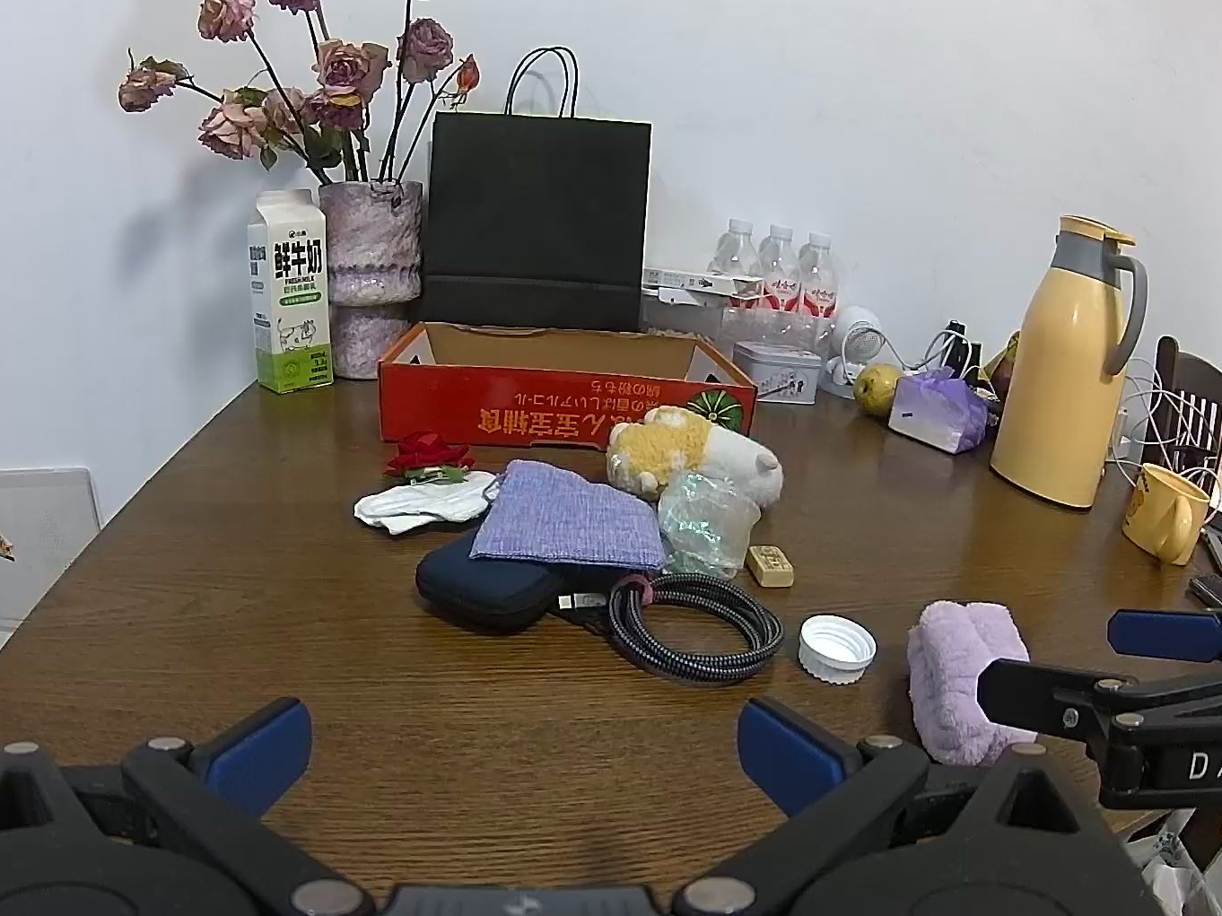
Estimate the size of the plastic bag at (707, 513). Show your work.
True size ~ 5.4 cm
Opposite edges: (688, 570), (719, 480)
Size in the image = sqrt((719 - 688)**2 + (570 - 480)**2) = 95 px
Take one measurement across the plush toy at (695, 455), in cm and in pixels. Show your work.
True size ~ 12.4 cm
Opposite edges: (608, 449), (778, 461)
Size in the image = sqrt((778 - 608)**2 + (461 - 449)**2) = 170 px
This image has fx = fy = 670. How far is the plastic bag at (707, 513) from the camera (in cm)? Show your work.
Depth = focal length * true size / size in the image = 670 * 5.4 / 95 = 38.1 cm
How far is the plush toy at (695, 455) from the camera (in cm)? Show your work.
Depth = focal length * true size / size in the image = 670 * 12.4 / 170 = 48.9 cm
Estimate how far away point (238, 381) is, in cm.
87.2
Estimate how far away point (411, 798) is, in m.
0.238
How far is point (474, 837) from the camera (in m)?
0.223
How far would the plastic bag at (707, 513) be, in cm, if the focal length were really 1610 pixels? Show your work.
Depth = focal length * true size / size in the image = 1610 * 5.4 / 95 = 91.5 cm
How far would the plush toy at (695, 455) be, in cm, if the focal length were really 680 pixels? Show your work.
Depth = focal length * true size / size in the image = 680 * 12.4 / 170 = 49.6 cm
